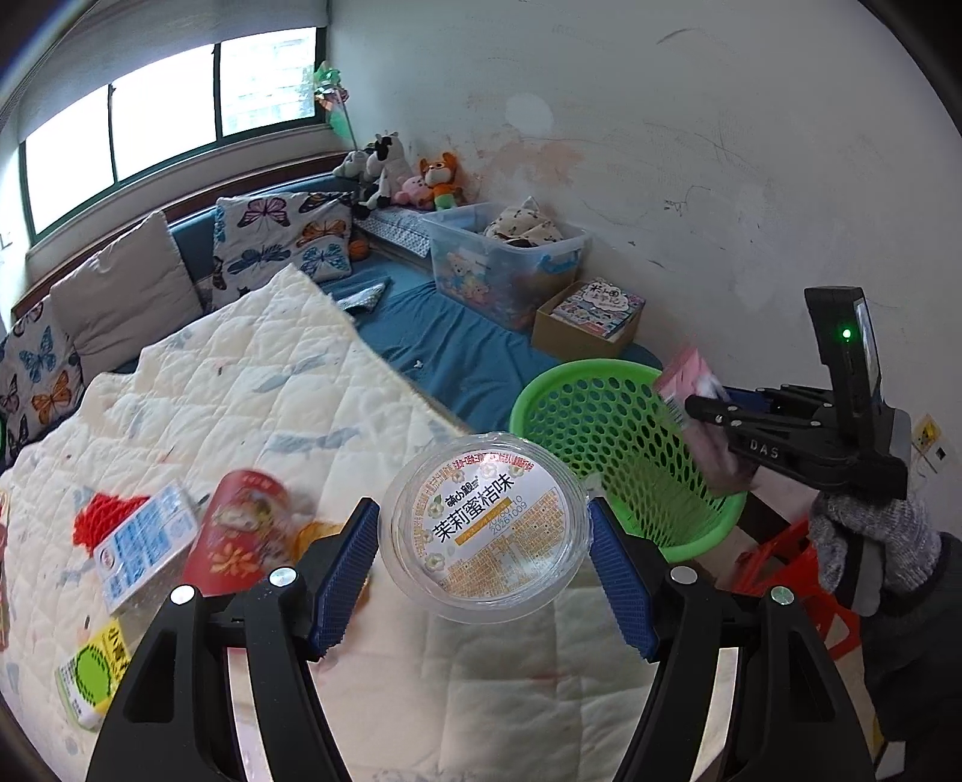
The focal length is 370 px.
Question: If the printed label @ (489, 514) were slid straight toward the red cup @ (245, 539), would it move left or right across the image?
Answer: Left.

Question: If the image were rotated 90 degrees clockwise, would the red cup @ (245, 539) be above or below the printed label @ (489, 514)?
Answer: Above.

